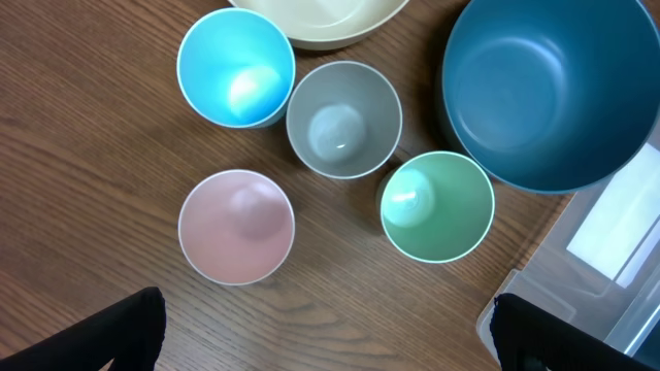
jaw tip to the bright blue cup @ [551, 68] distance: 12.8in
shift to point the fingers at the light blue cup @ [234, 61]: Left by 3.2in / up by 1.7in
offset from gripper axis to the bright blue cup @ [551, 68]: Right by 8.0in / up by 1.4in
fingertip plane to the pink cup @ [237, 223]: 7.1in
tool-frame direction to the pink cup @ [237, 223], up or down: Down
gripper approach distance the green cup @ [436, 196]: 7.8in
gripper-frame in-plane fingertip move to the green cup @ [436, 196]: Right by 3.7in / down by 2.7in
